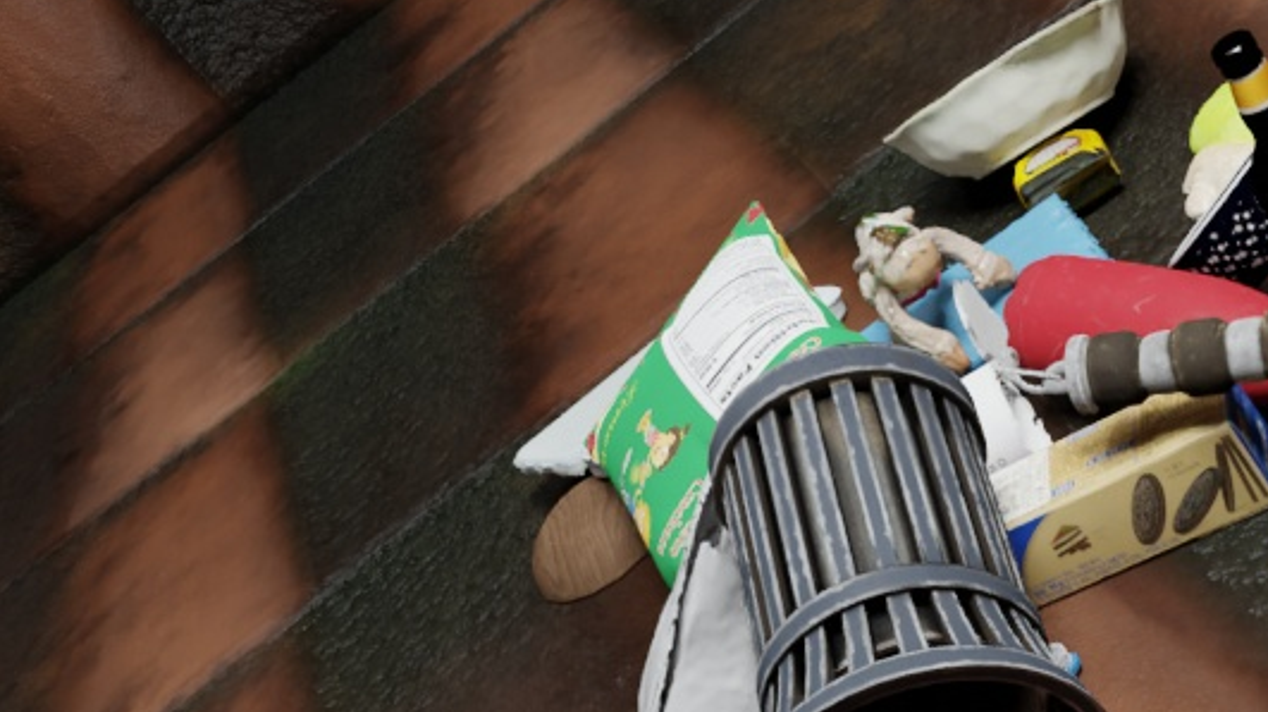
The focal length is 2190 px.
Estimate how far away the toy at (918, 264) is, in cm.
129.8
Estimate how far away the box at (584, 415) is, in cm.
152.4
